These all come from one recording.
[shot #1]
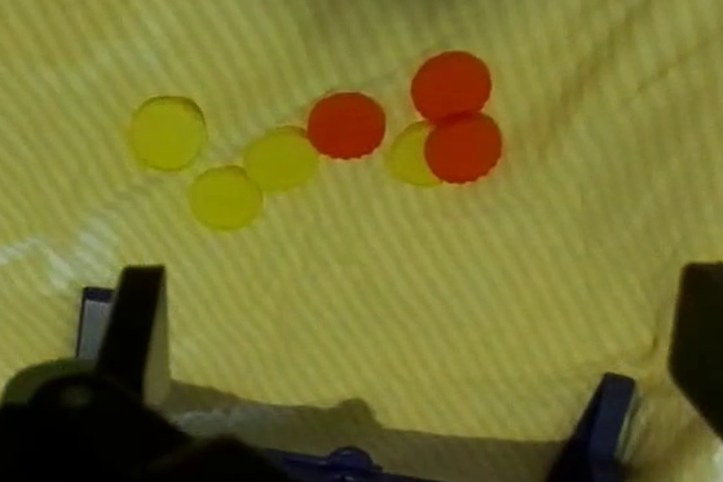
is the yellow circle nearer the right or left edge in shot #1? left
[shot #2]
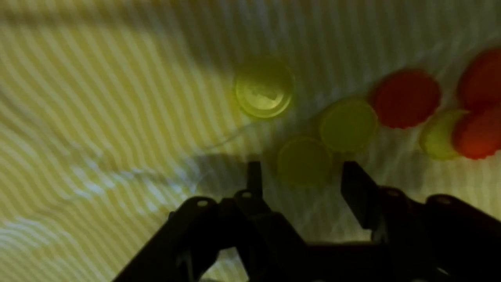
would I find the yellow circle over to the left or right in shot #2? right
